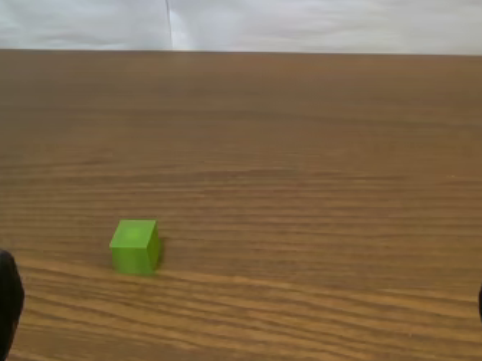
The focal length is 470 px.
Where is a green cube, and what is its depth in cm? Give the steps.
Position in the image: (137, 242)
Edges: (135, 220), (135, 273)
Size in pixels = 273 − 220 = 53 px
Actual size ≈ 3.7 cm
Depth = focal length × actual size / size in pixels = 470 × 3.7 / 53 = 32.8 cm
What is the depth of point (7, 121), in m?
0.53
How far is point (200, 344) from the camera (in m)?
0.28
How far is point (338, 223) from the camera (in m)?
0.36
